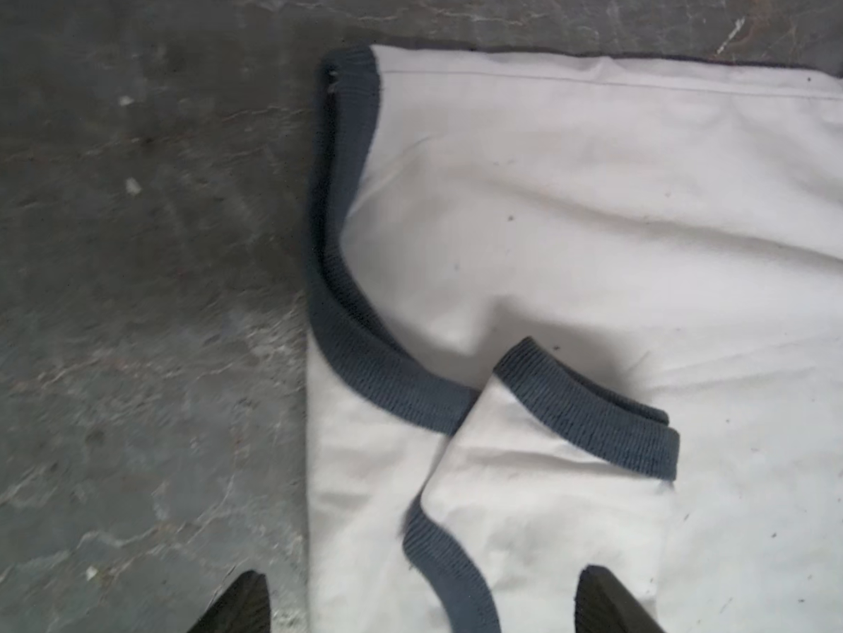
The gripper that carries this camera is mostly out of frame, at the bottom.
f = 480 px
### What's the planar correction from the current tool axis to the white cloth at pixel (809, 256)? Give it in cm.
The gripper should go 16.3 centimetres to the right and 2.8 centimetres up.

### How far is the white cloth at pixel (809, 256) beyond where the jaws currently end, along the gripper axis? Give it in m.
0.130 metres or so.

